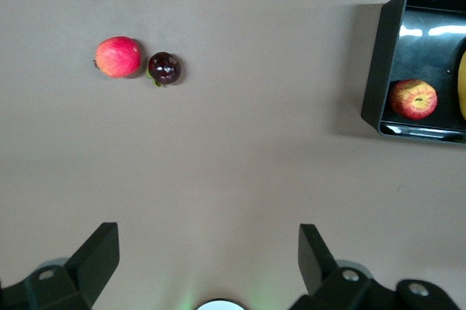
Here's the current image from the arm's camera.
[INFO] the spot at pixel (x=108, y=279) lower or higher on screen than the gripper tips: lower
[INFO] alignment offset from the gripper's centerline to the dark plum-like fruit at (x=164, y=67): left 10.4 cm, up 13.0 cm
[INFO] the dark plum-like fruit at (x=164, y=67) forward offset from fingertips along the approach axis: 40.2 cm
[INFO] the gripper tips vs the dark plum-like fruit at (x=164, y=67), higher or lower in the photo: lower
